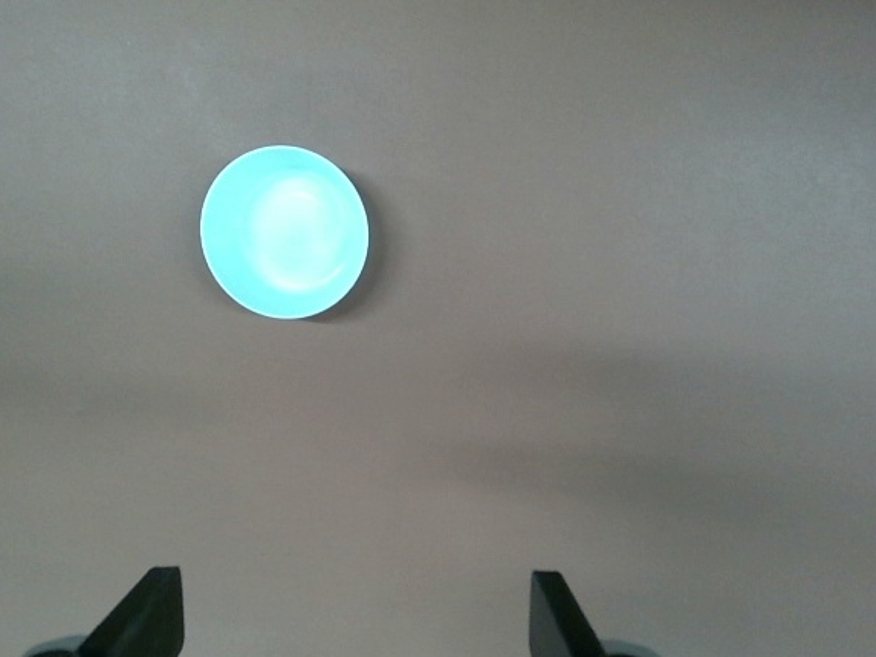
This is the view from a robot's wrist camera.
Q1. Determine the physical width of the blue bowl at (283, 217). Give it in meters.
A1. 0.122 meters

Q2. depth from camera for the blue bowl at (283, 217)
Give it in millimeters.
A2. 453 millimeters

